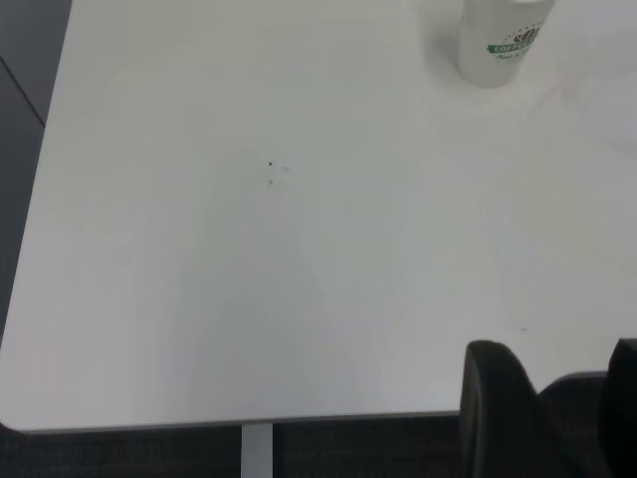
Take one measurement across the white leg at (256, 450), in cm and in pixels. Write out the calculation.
Physical size ≈ 5.8 cm
Opposite edges: (241, 450), (272, 450)
Size in pixels = 272 − 241 = 31 px
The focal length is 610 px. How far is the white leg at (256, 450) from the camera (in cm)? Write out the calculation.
Depth = focal length × physical size ÷ size in pixels = 610 × 5.8 ÷ 31 = 114.1 cm
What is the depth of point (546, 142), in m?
0.578
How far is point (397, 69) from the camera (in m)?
0.625
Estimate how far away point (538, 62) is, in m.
0.624
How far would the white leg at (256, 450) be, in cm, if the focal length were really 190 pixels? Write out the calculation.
Depth = focal length × physical size ÷ size in pixels = 190 × 5.8 ÷ 31 = 35.5 cm
